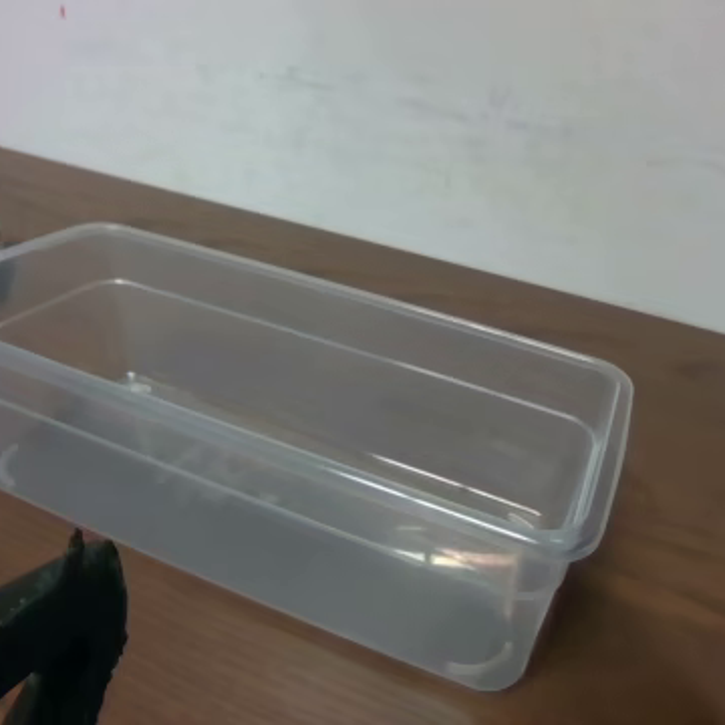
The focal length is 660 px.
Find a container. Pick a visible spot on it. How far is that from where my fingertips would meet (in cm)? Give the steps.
Where the fingertips would meet: at (445, 599), depth ≈ 9.5 cm
Container: at (168, 415), depth ≈ 24.5 cm
Forward = object depth - fingertip depth = 24.5 - 9.5 = 15.0 cm
Right of the fingertips ≈ -10.5 cm
Down from the fingertips ≈ -1.4 cm
Straight-line distance = sqrt(forward^2 + right^2 + down^2) = sqrt(15.0^2 + (-10.5)^2 + (-1.4)^2) = 18.4 cm
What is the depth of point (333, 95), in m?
0.609
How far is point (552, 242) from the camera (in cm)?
60.3
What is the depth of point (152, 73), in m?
0.667
